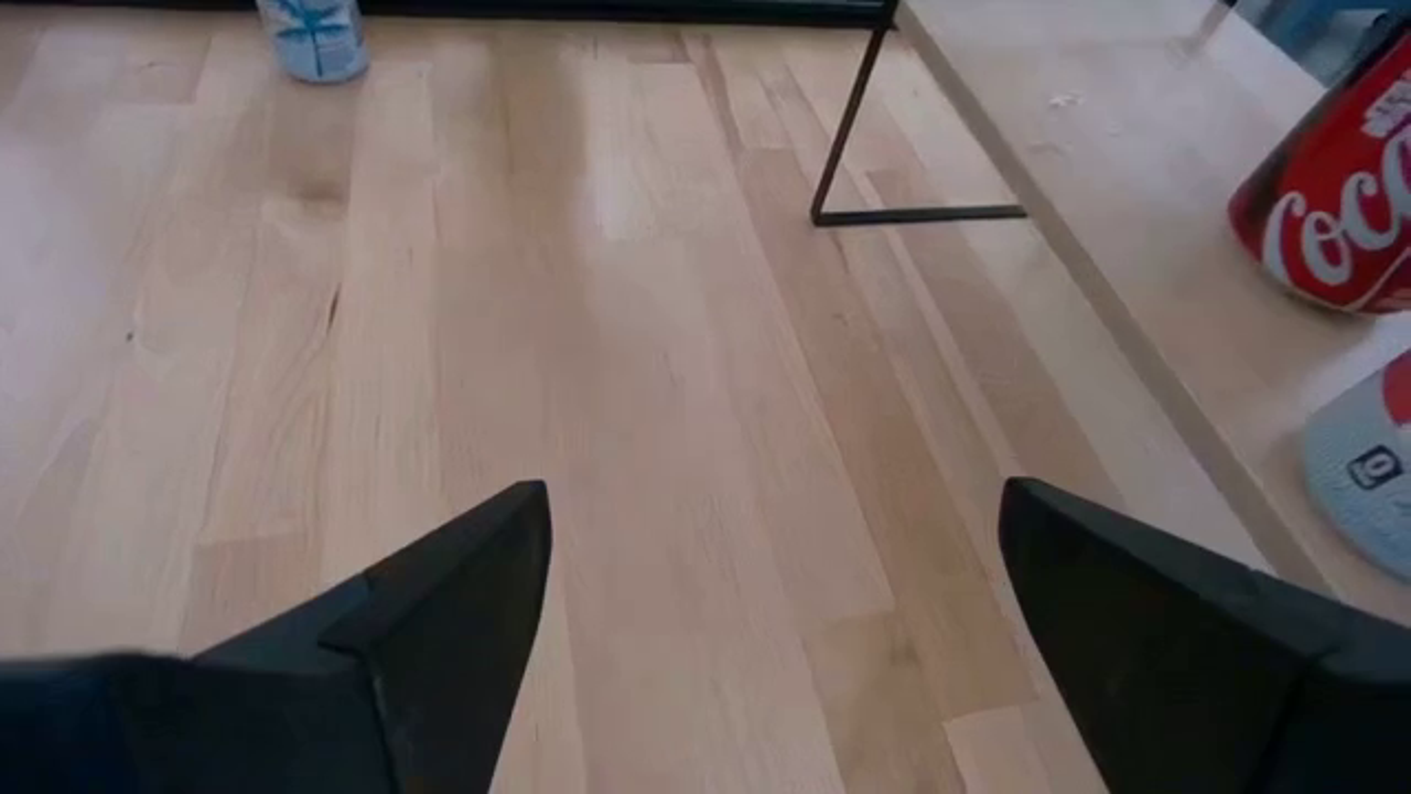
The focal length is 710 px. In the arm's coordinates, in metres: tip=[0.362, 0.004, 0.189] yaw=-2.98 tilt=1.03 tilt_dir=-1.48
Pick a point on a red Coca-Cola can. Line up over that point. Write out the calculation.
Red Coca-Cola can: at (1319, 206)
Where the gripper would land: (667, 765)
Error right in the image ≈ 0.186 m
Error up in the image ≈ 0.129 m
Image right, in the arm's axes = (cos(yaw), sin(yaw)) = (cos(-2.98), sin(-2.98)) = (-0.987, -0.161)
Image up, in the arm's axes = (-sin(yaw), cos(yaw)) = (0.161, -0.987)
Move = error right * image right + error up * image up = 0.186 * (-0.987, -0.161) + 0.129 * (0.161, -0.987) = (-0.163, -0.157) m
Target = tip + move = (0.362, 0.004) + (-0.163, -0.157) = (0.199, -0.153) m
Length of the move = sqrt((-0.163)^2 + (-0.157)^2) = 0.226 m
Lined up already (within 0.02 m)? 0.226 >= 0.02, so no
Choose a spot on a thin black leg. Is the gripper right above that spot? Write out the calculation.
Thin black leg: at (993, 210)
Where the gripper would land: (667, 765)
Error right in the image ≈ 0.212 m
Error up in the image ≈ 0.345 m
Image right, in the arm's axes = (cos(yaw), sin(yaw)) = (cos(-2.98), sin(-2.98)) = (-0.987, -0.161)
Image up, in the arm's axes = (-sin(yaw), cos(yaw)) = (0.161, -0.987)
Move = error right * image right + error up * image up = 0.212 * (-0.987, -0.161) + 0.345 * (0.161, -0.987) = (-0.154, -0.375) m
Target = tip + move = (0.362, 0.004) + (-0.154, -0.375) = (0.208, -0.371) m
Length of the move = sqrt((-0.154)^2 + (-0.375)^2) = 0.405 m
Lined up (within 0.02 m)? 0.405 >= 0.02, so no
